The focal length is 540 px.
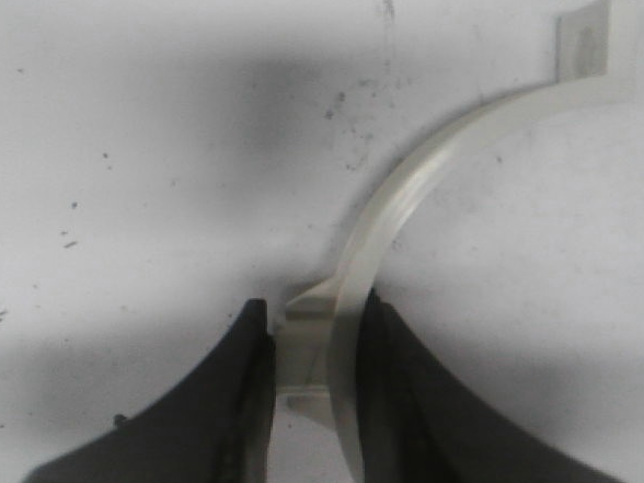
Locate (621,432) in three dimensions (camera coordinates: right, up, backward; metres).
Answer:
(0.079, -0.050, -0.145)

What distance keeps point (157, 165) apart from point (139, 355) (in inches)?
1.82

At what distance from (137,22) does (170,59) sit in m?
0.011

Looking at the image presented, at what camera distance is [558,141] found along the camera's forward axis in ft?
0.431

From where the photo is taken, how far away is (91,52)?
0.395 ft

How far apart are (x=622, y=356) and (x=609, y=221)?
3.6 centimetres

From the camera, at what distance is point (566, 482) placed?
62mm

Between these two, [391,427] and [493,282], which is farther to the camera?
[493,282]

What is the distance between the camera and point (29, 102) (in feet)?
0.398

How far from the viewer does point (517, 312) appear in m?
0.138

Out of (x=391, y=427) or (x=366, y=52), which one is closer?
(x=391, y=427)

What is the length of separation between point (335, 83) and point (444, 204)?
0.039 m

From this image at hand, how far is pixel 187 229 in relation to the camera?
0.421ft

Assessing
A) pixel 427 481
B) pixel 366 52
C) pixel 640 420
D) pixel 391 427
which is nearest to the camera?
pixel 427 481

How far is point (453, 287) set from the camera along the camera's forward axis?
135 millimetres

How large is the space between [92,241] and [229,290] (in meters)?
0.034

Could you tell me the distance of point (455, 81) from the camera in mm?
127

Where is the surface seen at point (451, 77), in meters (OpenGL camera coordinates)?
(0.031, 0.039, -0.127)

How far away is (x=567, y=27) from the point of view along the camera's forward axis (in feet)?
0.415

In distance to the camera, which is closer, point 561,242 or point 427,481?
point 427,481

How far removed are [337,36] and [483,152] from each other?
0.045m

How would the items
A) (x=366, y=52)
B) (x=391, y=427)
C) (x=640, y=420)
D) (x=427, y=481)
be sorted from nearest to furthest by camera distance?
(x=427, y=481) → (x=391, y=427) → (x=366, y=52) → (x=640, y=420)

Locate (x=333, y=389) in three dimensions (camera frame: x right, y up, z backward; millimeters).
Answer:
(3, -34, -126)
